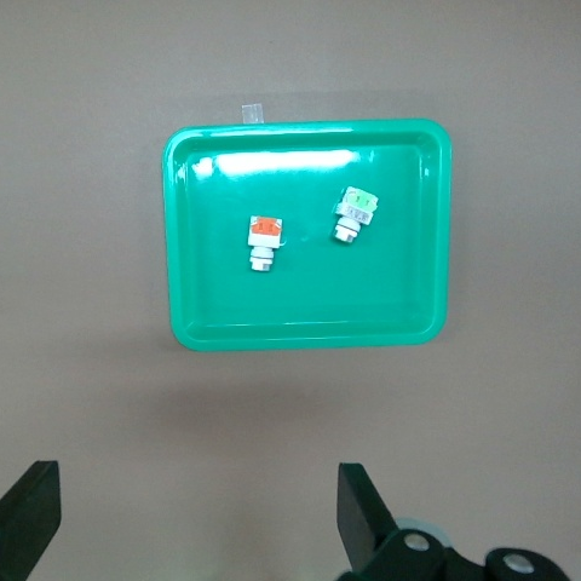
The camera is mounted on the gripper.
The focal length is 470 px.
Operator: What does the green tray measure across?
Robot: 33.2 cm
